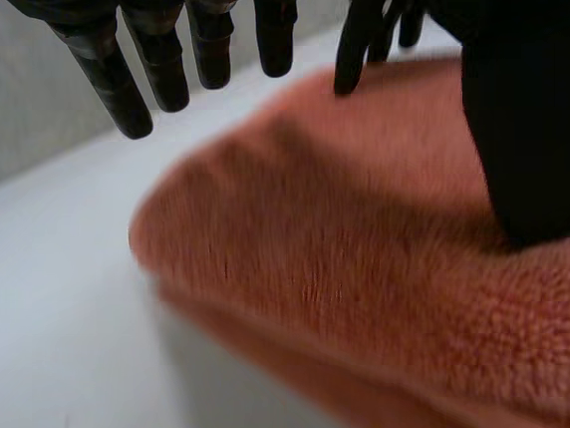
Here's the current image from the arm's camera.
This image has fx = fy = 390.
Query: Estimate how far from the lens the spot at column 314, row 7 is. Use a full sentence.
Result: The camera sees the spot at column 314, row 7 at a depth of 72.7 cm.
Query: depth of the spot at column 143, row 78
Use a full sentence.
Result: The distance between the lens and the spot at column 143, row 78 is 61.0 cm.
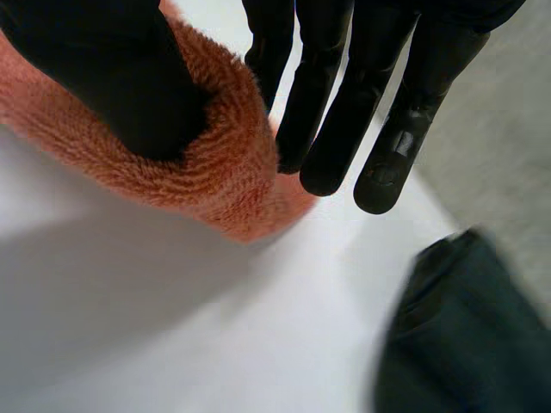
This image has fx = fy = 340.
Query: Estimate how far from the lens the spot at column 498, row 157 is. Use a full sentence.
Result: The camera sees the spot at column 498, row 157 at a depth of 54.0 cm.
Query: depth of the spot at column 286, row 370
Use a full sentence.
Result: The distance between the lens and the spot at column 286, row 370 is 19.1 cm.
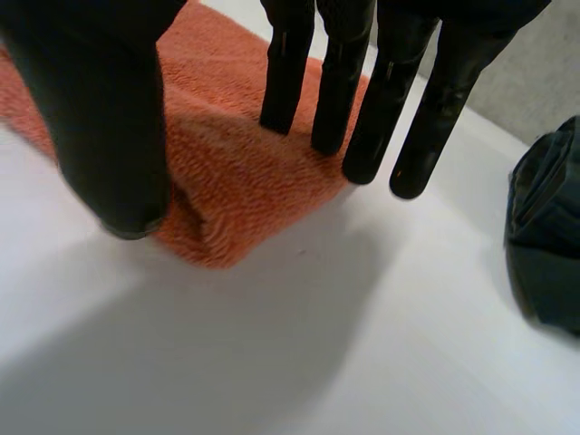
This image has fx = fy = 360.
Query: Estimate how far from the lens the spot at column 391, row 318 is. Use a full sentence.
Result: The camera sees the spot at column 391, row 318 at a depth of 14.8 cm.
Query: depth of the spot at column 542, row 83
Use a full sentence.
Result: The distance between the lens and the spot at column 542, row 83 is 52.3 cm.
